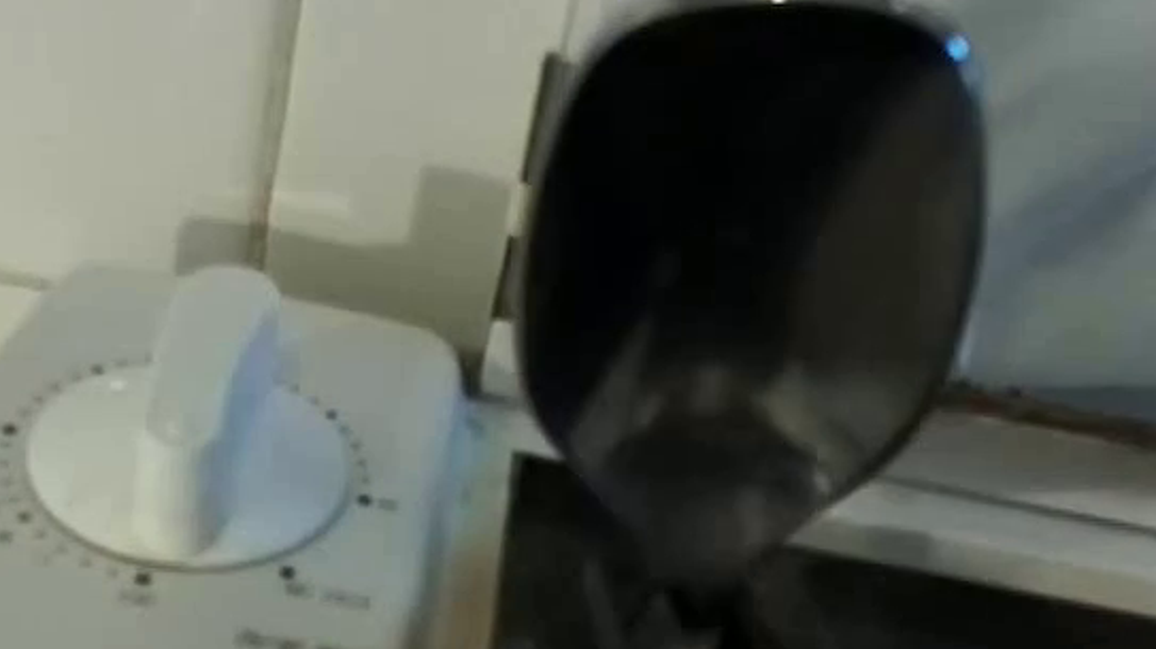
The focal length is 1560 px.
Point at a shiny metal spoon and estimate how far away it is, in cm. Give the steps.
Location: (754, 233)
Endpoints: (522, 257), (965, 320)
Apparent size = √((965 − 522)² + (320 − 257)²) = 447 px
True size ≈ 4.4 cm
Depth = focal length × true size / apparent size = 1560 × 4.4 / 447 = 15.4 cm
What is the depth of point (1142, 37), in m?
0.194
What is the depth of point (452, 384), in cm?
22.0
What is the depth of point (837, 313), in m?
0.157
